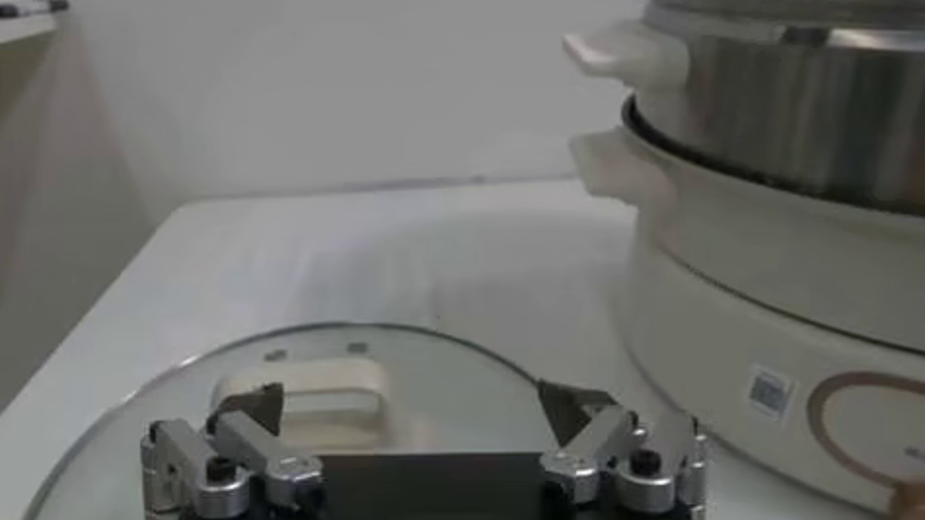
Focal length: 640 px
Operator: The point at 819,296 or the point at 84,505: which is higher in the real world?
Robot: The point at 819,296.
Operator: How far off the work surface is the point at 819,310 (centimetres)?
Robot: Approximately 9.7 cm.
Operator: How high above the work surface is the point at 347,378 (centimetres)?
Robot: Approximately 7.0 cm.
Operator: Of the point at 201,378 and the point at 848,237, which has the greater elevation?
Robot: The point at 848,237.
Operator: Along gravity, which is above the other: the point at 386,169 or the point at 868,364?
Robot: The point at 868,364.
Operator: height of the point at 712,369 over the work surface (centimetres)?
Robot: Approximately 4.7 cm.
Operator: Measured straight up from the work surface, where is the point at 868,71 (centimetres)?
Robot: Approximately 19.4 cm.
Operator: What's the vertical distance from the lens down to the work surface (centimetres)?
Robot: Approximately 25.0 cm.
